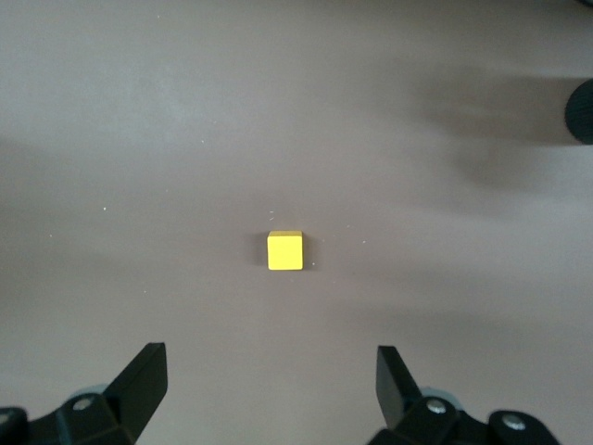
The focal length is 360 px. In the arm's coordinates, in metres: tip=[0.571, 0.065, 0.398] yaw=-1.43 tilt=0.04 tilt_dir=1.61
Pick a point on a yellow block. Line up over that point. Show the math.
Yellow block: at (284, 250)
Spot straight below the gripper: (299, 237)
Gap right in the picture ≈ -0.021 m
Gap up in the picture ≈ -0.019 m
Picture right, in the arm's axes = (cos(yaw), sin(yaw)) = (cos(-1.43), sin(-1.43)) = (0.140, -0.990)
Picture up, in the arm's axes = (-sin(yaw), cos(yaw)) = (0.990, 0.140)
Move = gap right × picture right + gap up × picture up = -0.021 × (0.140, -0.990) + (-0.019) × (0.990, 0.140) = (-0.022, 0.018) m
Goal = tip + move = (0.571, 0.065) + (-0.022, 0.018) = (0.549, 0.083) m
Length of the move = √((-0.022)² + 0.018²) = 0.028 m
Lined up before the move (within 0.02 m)? 0.028 ≥ 0.02, so no
